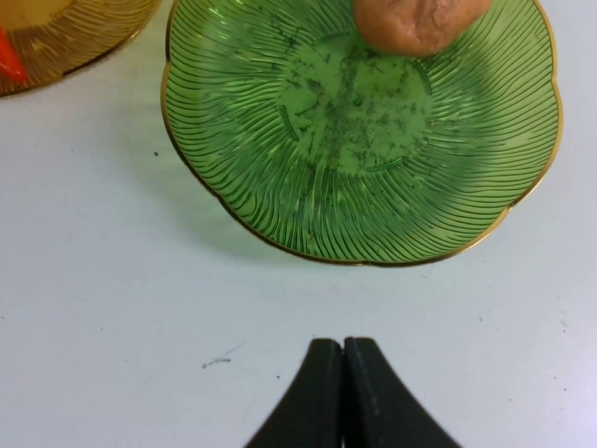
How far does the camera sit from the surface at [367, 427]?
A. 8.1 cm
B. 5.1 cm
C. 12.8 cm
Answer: A
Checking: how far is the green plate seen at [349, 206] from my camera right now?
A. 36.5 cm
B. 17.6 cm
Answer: A
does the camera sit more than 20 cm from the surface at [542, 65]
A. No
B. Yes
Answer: B
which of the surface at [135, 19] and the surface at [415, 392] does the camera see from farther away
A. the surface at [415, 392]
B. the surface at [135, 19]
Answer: B
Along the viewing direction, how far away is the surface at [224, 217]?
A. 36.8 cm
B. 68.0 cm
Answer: A
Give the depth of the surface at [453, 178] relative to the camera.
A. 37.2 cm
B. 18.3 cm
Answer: A
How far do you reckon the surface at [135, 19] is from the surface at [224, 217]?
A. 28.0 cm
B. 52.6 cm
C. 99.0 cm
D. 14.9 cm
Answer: D
